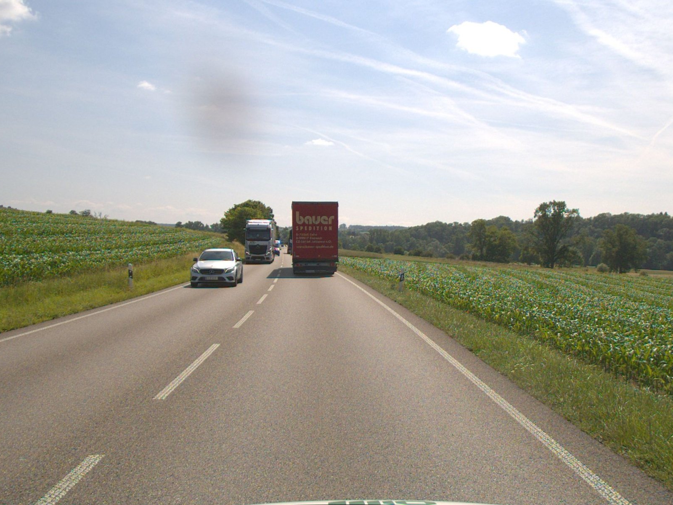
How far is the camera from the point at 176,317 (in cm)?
1509

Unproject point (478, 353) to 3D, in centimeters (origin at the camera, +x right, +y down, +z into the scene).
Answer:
(212, 144, 1011)

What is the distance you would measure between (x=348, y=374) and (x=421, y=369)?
1009 mm

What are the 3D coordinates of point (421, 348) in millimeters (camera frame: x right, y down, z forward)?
(1328, 1423, 10601)

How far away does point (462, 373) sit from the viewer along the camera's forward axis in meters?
8.51

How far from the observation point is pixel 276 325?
534 inches

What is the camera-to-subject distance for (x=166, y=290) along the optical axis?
24691 mm

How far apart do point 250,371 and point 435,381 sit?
2.35 meters

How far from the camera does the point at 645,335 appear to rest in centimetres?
1540

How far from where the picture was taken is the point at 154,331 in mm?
12569

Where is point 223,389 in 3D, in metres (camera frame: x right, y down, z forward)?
(-1.24, 1.43, 7.48)

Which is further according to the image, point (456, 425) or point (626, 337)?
point (626, 337)

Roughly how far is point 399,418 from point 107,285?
2109 centimetres

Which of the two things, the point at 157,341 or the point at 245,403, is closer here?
the point at 245,403

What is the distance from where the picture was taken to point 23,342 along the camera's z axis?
11.0 m

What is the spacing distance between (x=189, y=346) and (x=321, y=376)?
3330mm

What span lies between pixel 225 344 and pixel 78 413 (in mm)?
4527

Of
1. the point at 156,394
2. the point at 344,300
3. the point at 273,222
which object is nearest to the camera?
the point at 156,394

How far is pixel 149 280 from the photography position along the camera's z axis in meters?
28.8

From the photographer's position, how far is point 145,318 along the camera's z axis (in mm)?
14903

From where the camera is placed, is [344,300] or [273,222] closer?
[344,300]

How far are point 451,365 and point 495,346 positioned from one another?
1.30m

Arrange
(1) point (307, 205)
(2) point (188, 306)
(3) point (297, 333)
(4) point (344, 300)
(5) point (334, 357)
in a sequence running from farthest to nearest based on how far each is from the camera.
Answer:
(1) point (307, 205), (4) point (344, 300), (2) point (188, 306), (3) point (297, 333), (5) point (334, 357)
